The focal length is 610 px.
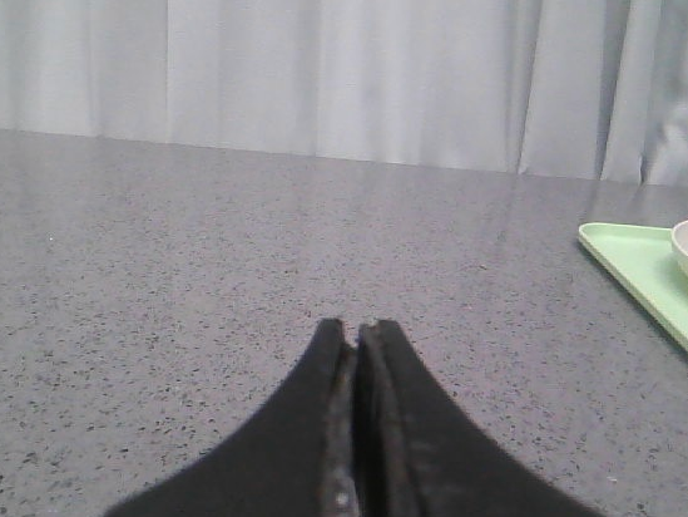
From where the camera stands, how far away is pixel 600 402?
306 mm

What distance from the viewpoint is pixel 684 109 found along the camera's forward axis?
0.75 meters

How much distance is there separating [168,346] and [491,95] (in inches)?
21.67

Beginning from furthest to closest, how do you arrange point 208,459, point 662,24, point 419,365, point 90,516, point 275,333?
point 662,24
point 275,333
point 90,516
point 419,365
point 208,459

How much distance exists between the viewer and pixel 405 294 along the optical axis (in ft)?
1.32

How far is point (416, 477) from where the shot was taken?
7.0 centimetres

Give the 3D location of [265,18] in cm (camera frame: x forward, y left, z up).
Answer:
(70.7, 9.2, 27.9)

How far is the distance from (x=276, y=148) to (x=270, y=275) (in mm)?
380

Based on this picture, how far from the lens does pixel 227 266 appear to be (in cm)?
42.5

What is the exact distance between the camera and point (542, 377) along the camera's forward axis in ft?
1.06

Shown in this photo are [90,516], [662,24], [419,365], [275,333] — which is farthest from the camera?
[662,24]

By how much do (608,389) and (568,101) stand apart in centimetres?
51.0

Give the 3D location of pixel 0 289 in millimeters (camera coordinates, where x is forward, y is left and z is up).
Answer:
(370, 199, -17)

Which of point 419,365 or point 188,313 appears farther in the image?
point 188,313

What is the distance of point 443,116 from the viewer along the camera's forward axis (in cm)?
74.7

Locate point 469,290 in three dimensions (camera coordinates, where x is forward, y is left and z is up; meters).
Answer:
(0.417, -0.085, -0.022)

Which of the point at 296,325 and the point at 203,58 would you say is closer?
the point at 296,325

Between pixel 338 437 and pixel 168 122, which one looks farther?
pixel 168 122

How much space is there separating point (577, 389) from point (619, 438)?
38 millimetres

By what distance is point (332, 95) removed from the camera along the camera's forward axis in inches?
29.16

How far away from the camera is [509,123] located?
0.75m

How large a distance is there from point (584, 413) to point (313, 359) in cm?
23.5

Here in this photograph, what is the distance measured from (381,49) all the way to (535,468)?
0.57 m
